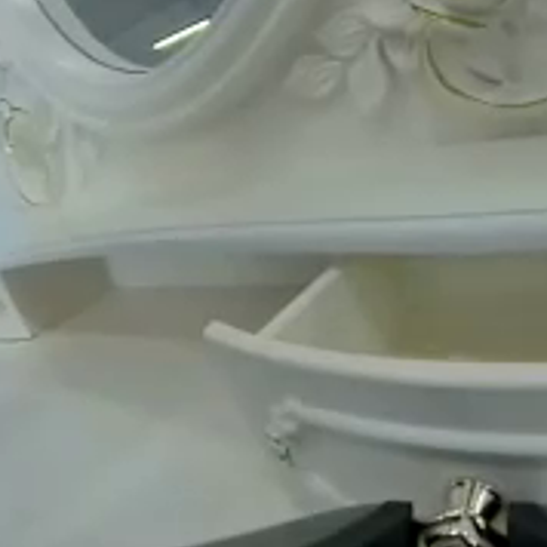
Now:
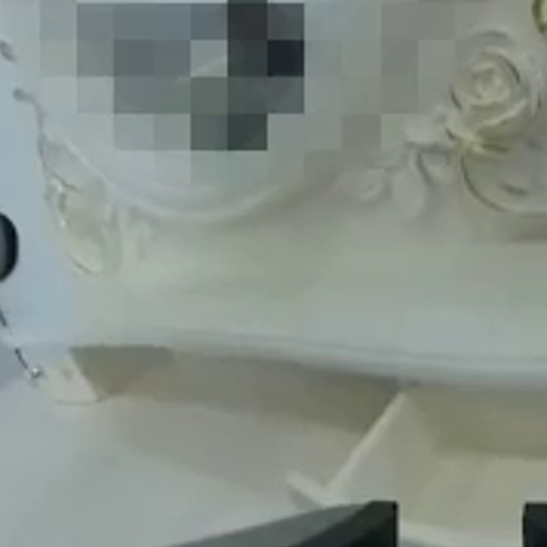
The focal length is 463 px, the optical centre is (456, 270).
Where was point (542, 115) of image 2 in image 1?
out of view
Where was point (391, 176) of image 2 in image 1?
[349, 67]
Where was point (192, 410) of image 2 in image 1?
[126, 340]
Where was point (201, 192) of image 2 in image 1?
[143, 96]
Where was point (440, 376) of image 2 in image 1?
[386, 245]
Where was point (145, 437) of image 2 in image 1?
[74, 369]
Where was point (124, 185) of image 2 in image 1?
[70, 101]
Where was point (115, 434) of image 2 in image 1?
[43, 368]
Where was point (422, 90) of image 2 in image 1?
out of view
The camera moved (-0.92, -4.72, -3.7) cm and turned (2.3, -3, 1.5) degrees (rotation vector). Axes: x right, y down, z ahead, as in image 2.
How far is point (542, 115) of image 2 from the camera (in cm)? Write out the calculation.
In image 1: out of view, so can't triangulate
Depth ≈ 25.4 cm
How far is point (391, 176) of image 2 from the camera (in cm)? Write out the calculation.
In image 1: (349, 67)
Lens distortion: too large to triangulate
Depth ≈ 31.3 cm
